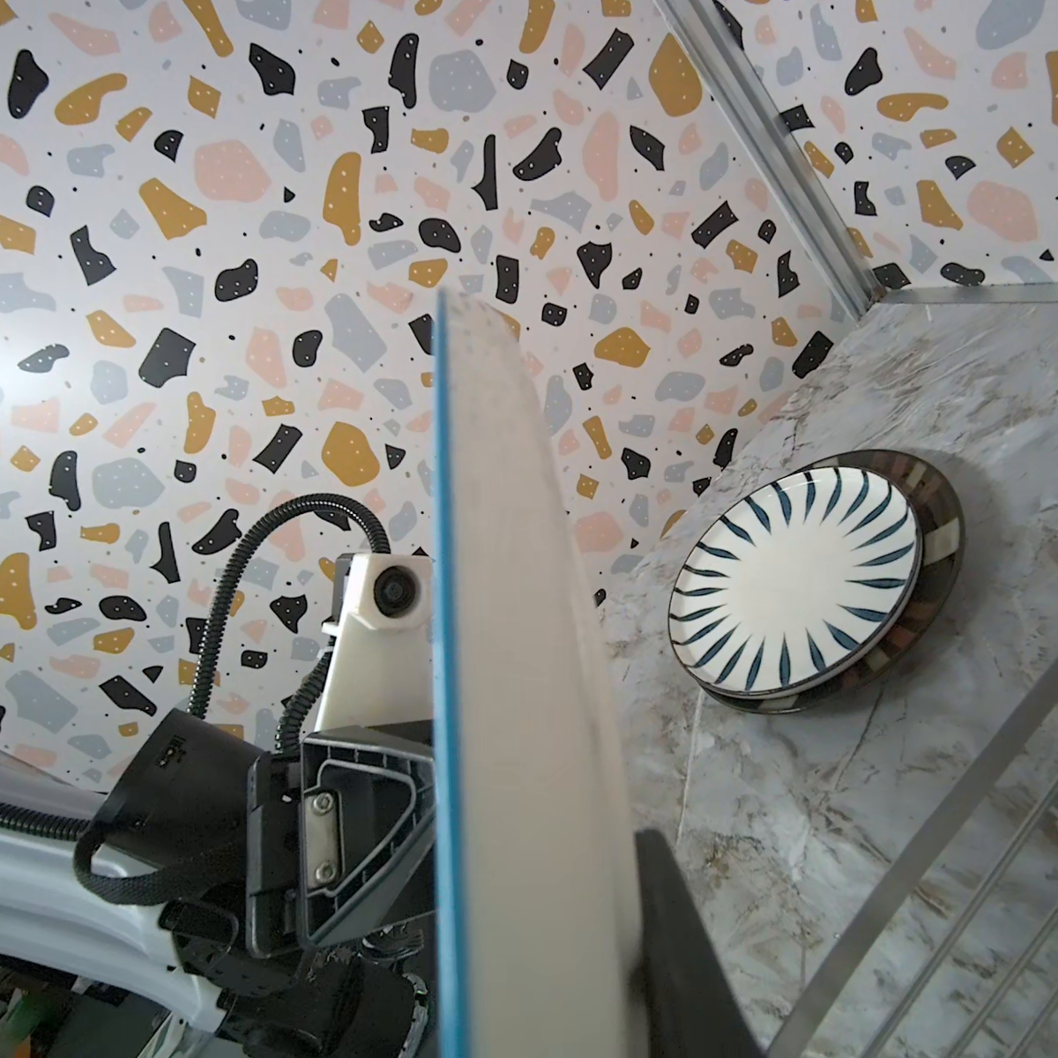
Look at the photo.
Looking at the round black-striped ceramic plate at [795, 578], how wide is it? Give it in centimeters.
19.4 centimeters, roughly.
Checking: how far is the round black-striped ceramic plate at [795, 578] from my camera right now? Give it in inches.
Approximately 17.4 inches.
